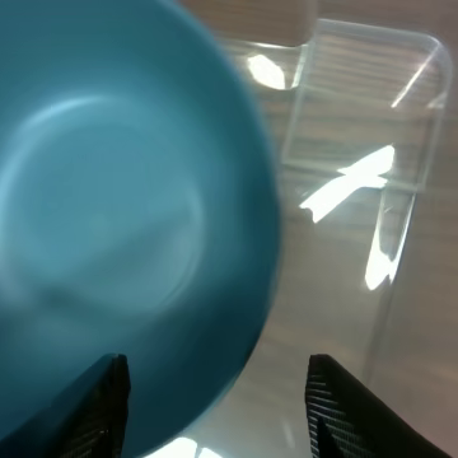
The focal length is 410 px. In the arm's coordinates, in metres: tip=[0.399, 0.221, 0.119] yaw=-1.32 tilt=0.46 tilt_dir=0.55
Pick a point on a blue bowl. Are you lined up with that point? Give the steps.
Blue bowl: pixel (42, 234)
Going straight down, the gripper lands at: (245, 295)
Gap right in the image: about -0.096 m
Gap up in the image: about 0.032 m
Image right, in the arm's axes = (cos(yaw), sin(yaw)) = (cos(-1.32), sin(-1.32)) = (0.248, -0.969)
Image up, in the arm's axes = (-sin(yaw), cos(yaw)) = (0.969, 0.248)
Move = gap right * image right + gap up * image up = -0.096 * (0.248, -0.969) + 0.032 * (0.969, 0.248) = (0.007, 0.101) m
Target = tip + move = (0.399, 0.221) + (0.007, 0.101) = (0.406, 0.322) m
Distance to move = sqrt(0.007^2 + 0.101^2) = 0.101 m
Lined up (within 0.02 m)? 0.101 >= 0.02, so no
